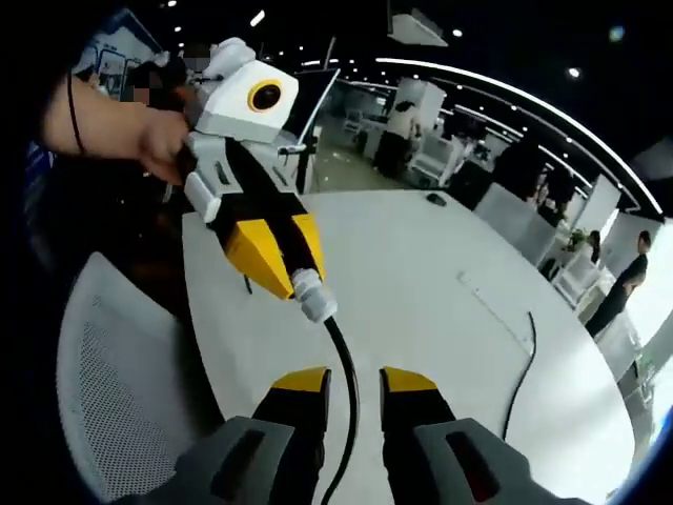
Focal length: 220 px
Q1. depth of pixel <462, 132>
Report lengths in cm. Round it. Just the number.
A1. 270

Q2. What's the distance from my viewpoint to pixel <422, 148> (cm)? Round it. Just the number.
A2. 245

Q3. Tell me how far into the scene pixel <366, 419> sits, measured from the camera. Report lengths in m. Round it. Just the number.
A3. 0.24

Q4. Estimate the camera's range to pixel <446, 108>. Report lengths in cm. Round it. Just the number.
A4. 440

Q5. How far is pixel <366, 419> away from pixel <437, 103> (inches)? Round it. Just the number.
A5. 254

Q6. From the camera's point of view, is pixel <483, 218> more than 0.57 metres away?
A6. yes

